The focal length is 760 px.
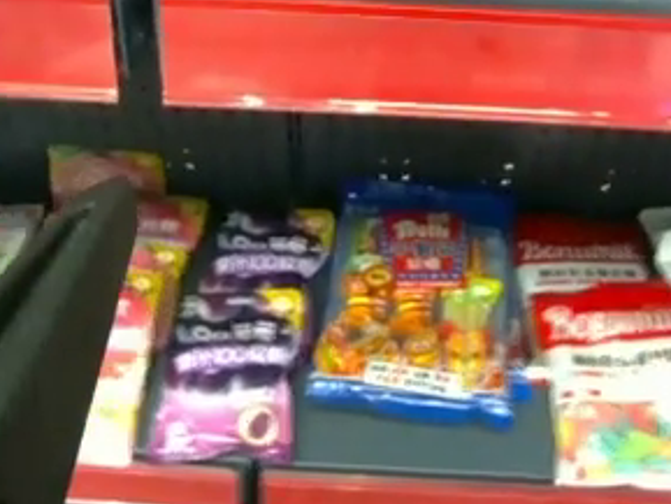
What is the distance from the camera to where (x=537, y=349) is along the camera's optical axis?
0.621 metres

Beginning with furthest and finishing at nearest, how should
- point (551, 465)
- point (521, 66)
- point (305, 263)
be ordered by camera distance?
point (305, 263)
point (551, 465)
point (521, 66)

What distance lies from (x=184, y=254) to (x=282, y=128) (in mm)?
144

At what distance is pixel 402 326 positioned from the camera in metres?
0.624

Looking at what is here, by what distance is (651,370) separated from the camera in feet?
1.937

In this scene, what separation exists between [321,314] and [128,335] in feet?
0.522

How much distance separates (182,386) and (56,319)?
537 mm

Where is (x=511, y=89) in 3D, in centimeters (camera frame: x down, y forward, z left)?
(-5.8, 27.0, -6.4)

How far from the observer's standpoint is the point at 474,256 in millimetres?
668

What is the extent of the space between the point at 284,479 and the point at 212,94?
382mm

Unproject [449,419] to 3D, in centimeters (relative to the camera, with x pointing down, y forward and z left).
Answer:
(13.1, 59.7, -9.1)

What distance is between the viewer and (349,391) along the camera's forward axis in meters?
0.598

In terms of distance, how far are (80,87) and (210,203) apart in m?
0.466

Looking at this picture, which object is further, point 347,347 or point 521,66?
point 347,347

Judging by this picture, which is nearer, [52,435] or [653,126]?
[52,435]

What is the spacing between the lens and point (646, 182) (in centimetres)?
71.1

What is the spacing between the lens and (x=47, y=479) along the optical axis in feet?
0.314

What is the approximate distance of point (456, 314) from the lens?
2.072 ft

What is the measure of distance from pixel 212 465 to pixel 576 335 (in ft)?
0.997

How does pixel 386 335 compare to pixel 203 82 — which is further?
pixel 386 335

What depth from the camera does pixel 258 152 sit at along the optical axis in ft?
2.373

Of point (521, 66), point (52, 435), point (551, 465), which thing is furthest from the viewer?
point (551, 465)

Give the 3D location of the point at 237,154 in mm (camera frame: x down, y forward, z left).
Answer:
(-91, 729, 90)
